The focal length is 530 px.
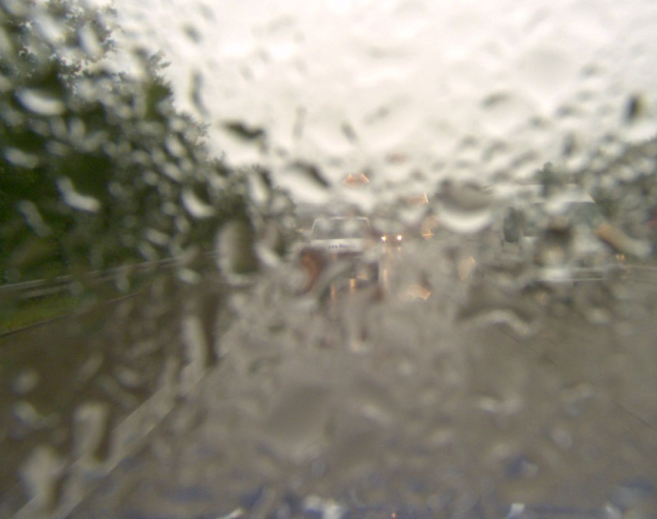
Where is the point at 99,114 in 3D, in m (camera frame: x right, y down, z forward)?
(-9.35, -5.90, 21.74)

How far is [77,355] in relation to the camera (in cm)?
769

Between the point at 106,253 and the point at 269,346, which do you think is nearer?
the point at 269,346

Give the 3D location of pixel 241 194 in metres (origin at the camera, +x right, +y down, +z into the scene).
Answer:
(-7.36, -5.54, 44.90)

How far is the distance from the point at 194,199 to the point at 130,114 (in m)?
9.97

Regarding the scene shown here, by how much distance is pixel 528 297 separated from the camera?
11.9m

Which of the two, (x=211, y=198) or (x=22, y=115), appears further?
(x=211, y=198)

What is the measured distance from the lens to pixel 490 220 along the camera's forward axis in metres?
13.0

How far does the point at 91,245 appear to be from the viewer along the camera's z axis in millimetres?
20137

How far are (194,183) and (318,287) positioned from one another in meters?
21.2

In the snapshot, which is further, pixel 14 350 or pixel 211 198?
pixel 211 198

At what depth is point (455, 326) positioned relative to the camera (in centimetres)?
905

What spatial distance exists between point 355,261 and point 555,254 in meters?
5.16

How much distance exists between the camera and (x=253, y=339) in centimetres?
835

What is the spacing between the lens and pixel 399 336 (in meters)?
8.39

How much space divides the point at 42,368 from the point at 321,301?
22.2 ft

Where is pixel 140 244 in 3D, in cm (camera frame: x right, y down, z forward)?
(-856, -70, 2455)

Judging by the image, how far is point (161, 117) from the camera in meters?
23.4

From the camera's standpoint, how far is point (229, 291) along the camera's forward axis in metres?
15.0

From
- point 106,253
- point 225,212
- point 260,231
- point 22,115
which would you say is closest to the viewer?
point 22,115

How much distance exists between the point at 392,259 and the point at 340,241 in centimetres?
1218

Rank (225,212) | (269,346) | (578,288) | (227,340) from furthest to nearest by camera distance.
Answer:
(225,212), (578,288), (227,340), (269,346)

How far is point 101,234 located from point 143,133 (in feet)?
16.5
